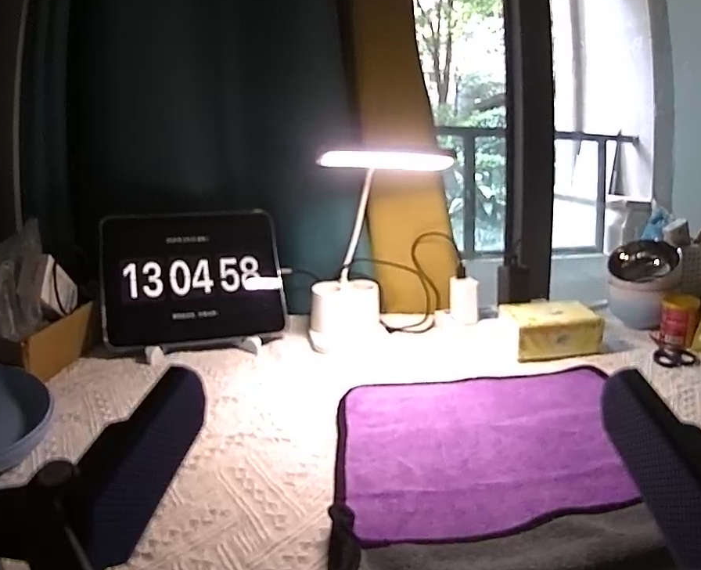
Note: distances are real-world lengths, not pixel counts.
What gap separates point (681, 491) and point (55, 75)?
784 millimetres

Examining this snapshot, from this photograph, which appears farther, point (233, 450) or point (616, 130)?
point (616, 130)

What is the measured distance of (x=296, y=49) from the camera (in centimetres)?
59.7

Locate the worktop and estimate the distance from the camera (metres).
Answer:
(246,499), 0.336 metres

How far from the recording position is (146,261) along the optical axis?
23.91 inches

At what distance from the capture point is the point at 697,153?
2057 millimetres

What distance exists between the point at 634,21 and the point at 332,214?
2.461 metres

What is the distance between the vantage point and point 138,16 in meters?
0.569

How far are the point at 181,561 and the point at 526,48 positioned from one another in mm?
863

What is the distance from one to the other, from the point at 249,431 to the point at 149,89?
1.607 feet

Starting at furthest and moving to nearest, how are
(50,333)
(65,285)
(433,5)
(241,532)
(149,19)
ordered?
(433,5), (149,19), (65,285), (50,333), (241,532)

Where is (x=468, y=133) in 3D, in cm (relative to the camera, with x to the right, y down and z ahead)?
(59.0, -76.1, 228.1)

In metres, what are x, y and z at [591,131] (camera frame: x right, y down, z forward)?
(1.398, -0.874, 2.430)

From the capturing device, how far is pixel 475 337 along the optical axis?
653mm

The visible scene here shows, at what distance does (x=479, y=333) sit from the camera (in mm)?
651

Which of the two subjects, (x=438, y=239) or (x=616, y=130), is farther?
(x=616, y=130)

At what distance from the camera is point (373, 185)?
2.174 feet

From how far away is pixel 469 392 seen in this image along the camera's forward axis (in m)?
0.497
